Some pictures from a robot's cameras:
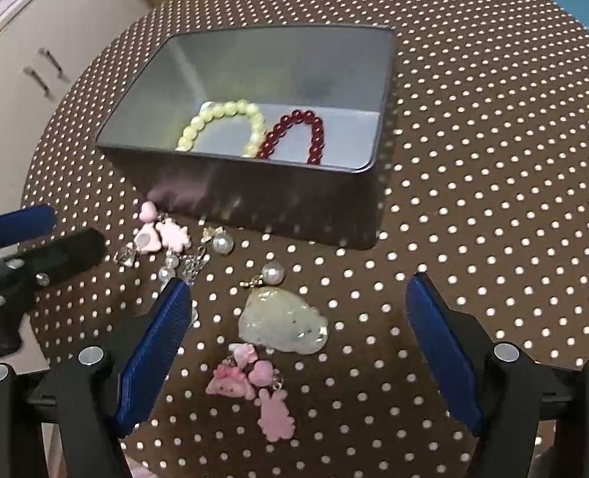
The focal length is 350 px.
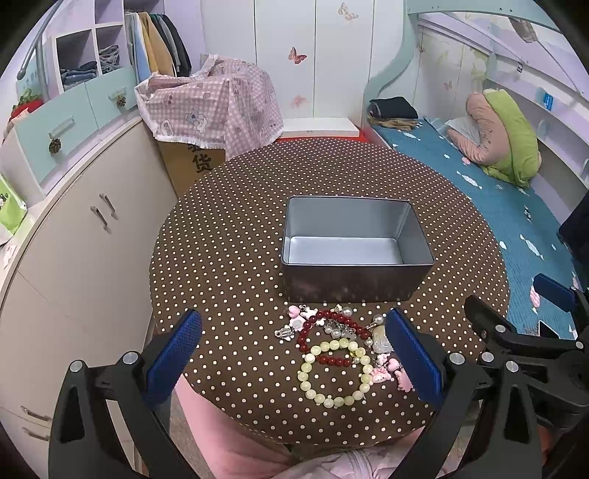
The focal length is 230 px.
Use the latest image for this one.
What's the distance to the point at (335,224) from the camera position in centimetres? 27.9 centimetres
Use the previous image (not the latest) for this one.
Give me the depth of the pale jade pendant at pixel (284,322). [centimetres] 16.2 centimetres
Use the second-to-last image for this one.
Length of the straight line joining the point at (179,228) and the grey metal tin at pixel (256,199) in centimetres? 6.8 centimetres
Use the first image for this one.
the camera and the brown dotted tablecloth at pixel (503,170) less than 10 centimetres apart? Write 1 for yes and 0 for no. 0
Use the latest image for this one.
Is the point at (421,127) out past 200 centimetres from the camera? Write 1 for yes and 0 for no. 0
